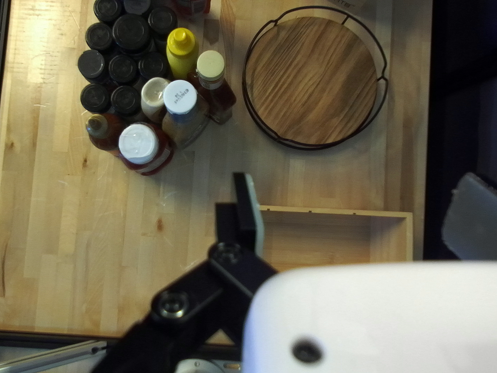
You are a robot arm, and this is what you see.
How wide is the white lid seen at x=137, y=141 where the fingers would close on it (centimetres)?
Around 5.4 centimeters.
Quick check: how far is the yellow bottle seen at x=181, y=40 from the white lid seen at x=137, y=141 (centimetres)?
Around 15.1 centimeters.
